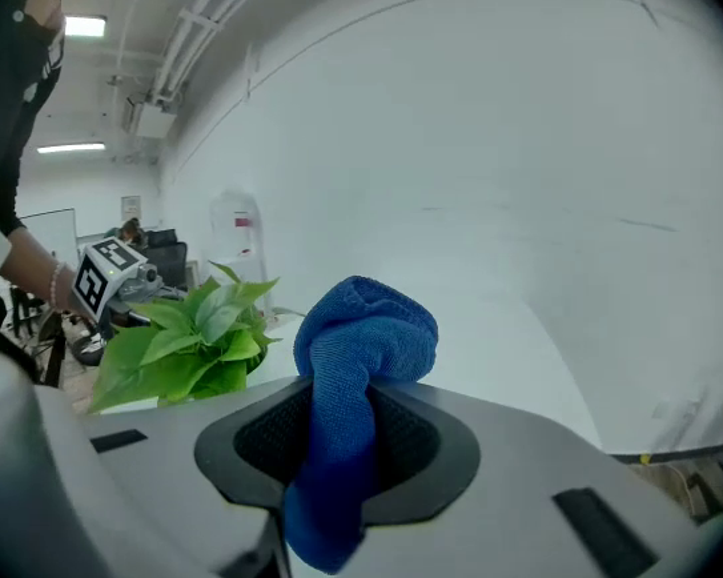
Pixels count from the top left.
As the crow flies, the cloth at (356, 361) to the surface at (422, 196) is seventy-two centimetres.
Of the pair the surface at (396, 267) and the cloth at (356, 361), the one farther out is the surface at (396, 267).
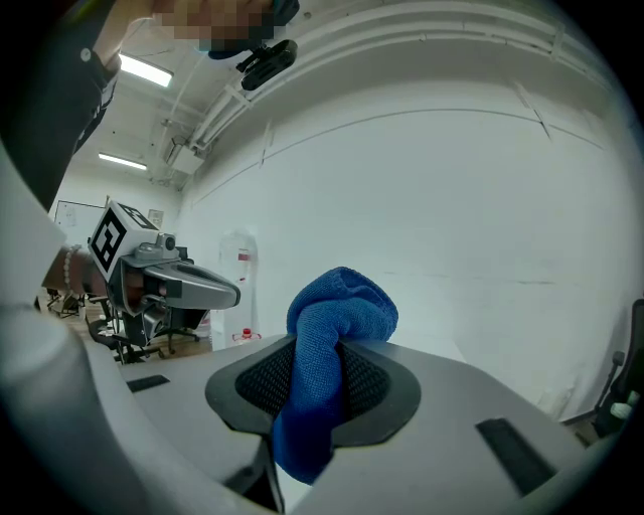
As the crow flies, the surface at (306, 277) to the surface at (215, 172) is two hundred sixty-three centimetres.
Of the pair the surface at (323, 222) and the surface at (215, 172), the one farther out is the surface at (215, 172).
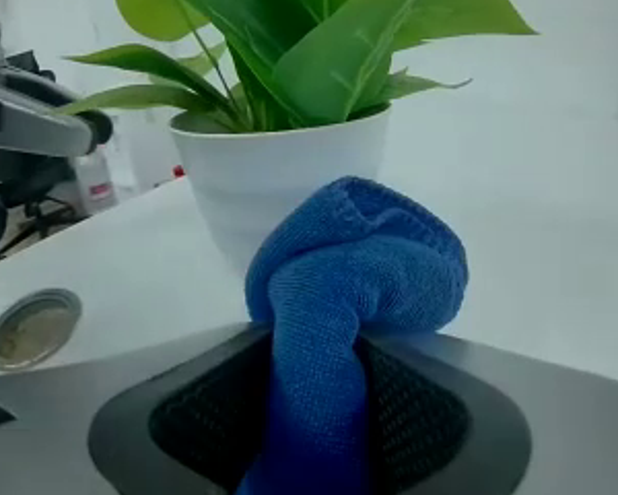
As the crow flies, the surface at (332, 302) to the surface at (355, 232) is two centimetres.
